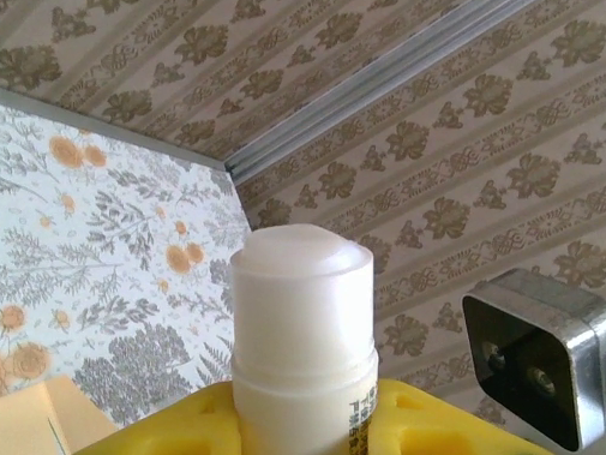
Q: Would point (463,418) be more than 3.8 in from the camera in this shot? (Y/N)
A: N.
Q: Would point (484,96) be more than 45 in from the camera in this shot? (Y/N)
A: N.
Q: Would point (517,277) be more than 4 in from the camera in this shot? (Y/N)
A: Y.
